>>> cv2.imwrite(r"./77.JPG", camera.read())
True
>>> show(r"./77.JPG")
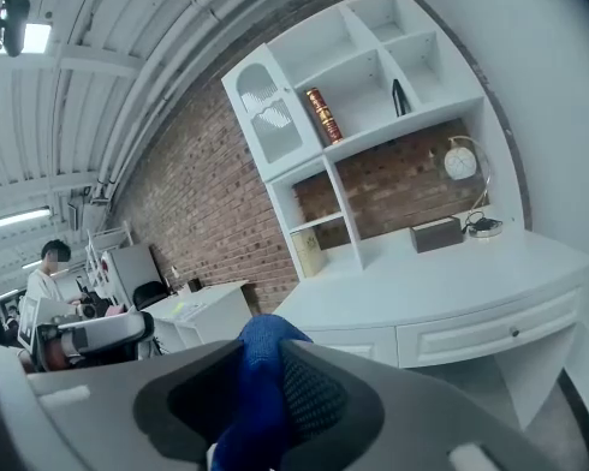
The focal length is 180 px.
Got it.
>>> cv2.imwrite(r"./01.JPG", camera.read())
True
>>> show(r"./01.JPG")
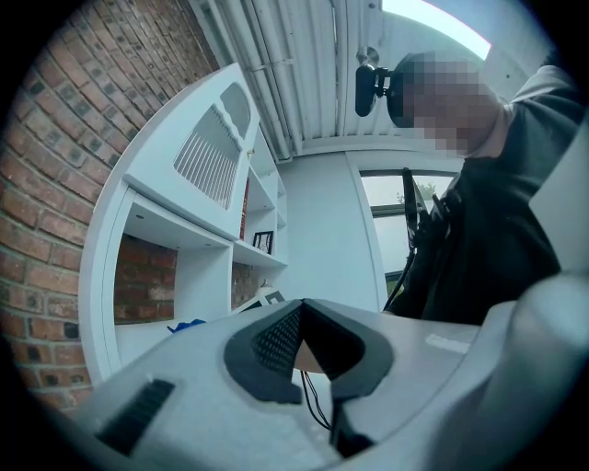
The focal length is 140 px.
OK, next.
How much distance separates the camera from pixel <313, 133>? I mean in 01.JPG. around 1.64 m
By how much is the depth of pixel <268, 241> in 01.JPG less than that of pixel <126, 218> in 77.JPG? 1.46 m
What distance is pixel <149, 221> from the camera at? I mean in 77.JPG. around 1.92 m
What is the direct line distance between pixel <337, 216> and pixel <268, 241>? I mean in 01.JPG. around 0.90 m
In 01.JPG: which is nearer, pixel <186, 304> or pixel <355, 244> pixel <186, 304>
